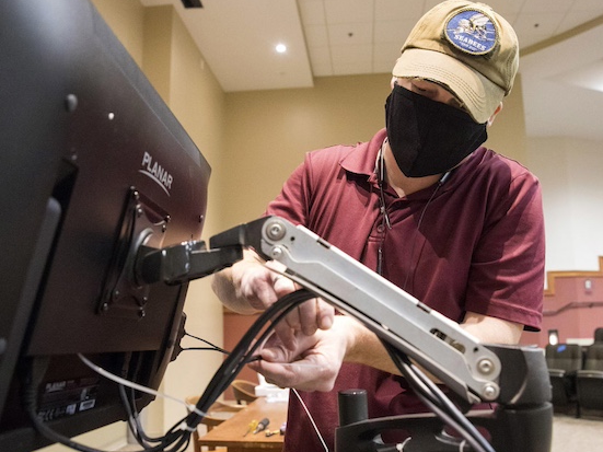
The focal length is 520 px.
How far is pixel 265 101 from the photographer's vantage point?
660 cm

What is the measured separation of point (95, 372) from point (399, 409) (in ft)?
1.81

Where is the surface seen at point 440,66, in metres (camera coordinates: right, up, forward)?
(0.23, 0.26, 0.88)

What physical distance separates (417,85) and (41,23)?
0.76m

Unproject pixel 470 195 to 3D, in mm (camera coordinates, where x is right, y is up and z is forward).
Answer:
(324, 58, 1010)

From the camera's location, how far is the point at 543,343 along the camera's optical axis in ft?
27.0

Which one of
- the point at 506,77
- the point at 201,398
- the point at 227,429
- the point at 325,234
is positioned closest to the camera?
the point at 201,398

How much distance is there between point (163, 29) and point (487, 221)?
4.56m

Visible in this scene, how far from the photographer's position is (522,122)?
6.25 m

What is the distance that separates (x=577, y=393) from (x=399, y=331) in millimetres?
6520

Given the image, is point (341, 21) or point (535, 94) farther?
point (535, 94)

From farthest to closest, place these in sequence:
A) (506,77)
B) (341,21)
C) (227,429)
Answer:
(341,21), (227,429), (506,77)

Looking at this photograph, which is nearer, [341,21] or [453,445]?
[453,445]

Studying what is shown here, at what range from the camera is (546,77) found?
6800 millimetres

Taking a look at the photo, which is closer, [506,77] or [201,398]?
[201,398]

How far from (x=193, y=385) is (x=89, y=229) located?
199 inches

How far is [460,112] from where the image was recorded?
3.14 feet

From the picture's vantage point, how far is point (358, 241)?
40.7 inches

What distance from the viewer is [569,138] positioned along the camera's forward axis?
9314mm

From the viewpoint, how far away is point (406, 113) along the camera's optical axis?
1015 mm

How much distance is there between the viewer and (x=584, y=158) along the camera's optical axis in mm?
9371

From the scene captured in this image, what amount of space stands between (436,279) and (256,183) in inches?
216

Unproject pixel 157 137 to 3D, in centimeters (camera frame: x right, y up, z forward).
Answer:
(-15, 9, 54)
